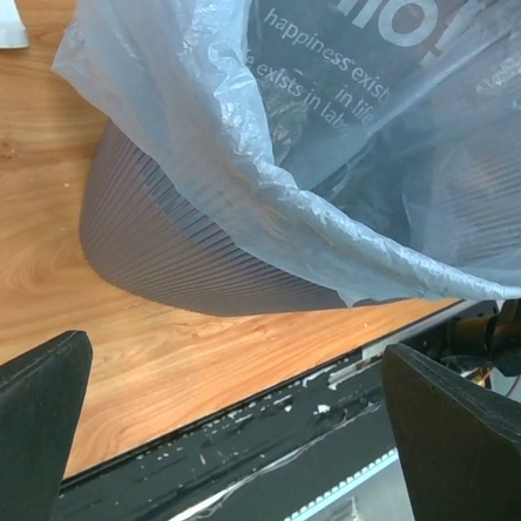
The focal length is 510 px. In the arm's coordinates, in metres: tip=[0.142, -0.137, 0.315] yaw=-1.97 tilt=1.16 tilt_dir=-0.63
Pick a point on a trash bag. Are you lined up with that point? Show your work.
Trash bag: pixel (367, 128)
Where the gripper would land, going straight down: (60, 382)
Offset right in the picture ≈ 0.175 m
Offset up in the picture ≈ 0.191 m
Picture right, in the arm's axes = (cos(yaw), sin(yaw)) = (cos(-1.97), sin(-1.97)) = (-0.389, -0.921)
Picture up, in the arm's axes = (-sin(yaw), cos(yaw)) = (0.921, -0.389)
Move = offset right × picture right + offset up × picture up = 0.175 × (-0.389, -0.921) + 0.191 × (0.921, -0.389) = (0.108, -0.235) m
Goal = tip + move = (0.142, -0.137) + (0.108, -0.235) = (0.250, -0.372) m
Length of the move = √(0.108² + (-0.235)²) = 0.259 m
Lined up (within 0.02 m)? 0.259 ≥ 0.02, so no
